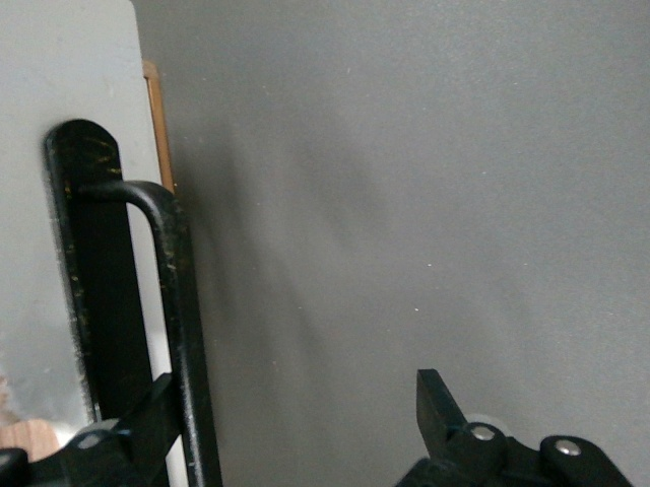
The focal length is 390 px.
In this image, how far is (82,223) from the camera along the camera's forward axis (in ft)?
0.46

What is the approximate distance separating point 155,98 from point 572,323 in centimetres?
32.2

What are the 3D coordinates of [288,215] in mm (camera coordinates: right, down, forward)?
(-28, -23, 280)

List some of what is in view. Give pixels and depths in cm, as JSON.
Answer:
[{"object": "black bar handle", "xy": [181, 305], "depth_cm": 12.5}, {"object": "white panel", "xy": [28, 223], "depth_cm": 12.8}]

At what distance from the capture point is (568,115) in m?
0.22

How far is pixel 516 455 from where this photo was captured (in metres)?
0.10

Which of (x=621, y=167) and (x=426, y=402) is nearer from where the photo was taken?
(x=426, y=402)

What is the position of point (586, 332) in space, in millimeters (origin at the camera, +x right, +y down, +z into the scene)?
(159, 52, 241)

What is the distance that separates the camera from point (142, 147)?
0.16 m

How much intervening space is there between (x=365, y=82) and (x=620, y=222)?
0.17 metres

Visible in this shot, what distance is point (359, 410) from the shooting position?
0.957 ft

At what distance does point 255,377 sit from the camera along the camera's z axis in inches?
12.27

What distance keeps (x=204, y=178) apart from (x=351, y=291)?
138 millimetres

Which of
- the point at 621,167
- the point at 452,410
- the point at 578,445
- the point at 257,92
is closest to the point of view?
the point at 578,445

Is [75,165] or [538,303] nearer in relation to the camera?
[75,165]

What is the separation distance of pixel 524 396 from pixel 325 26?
0.898ft

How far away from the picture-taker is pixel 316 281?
0.28m

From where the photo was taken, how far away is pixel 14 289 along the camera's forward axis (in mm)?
125
